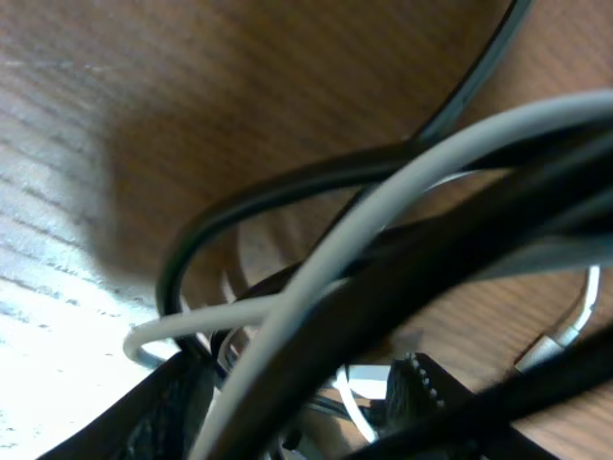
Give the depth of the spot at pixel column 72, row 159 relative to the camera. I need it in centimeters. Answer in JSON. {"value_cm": 9.0}
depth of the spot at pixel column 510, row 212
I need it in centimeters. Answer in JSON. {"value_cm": 5.3}
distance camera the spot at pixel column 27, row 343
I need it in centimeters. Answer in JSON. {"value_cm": 10.1}
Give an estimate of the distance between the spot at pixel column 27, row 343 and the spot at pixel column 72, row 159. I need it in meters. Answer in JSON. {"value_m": 0.048}
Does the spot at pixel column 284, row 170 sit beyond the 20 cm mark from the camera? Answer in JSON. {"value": false}
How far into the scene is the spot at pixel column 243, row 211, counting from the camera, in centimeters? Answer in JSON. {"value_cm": 10.4}
